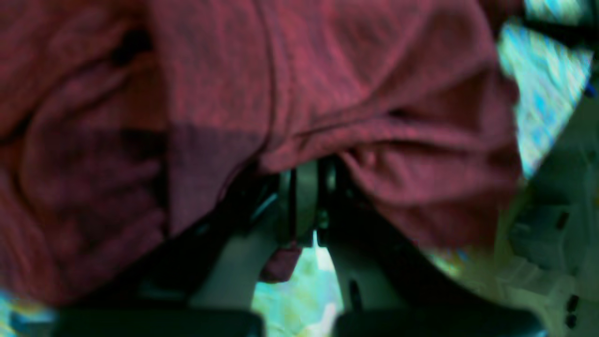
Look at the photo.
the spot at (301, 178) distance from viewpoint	9 cm.
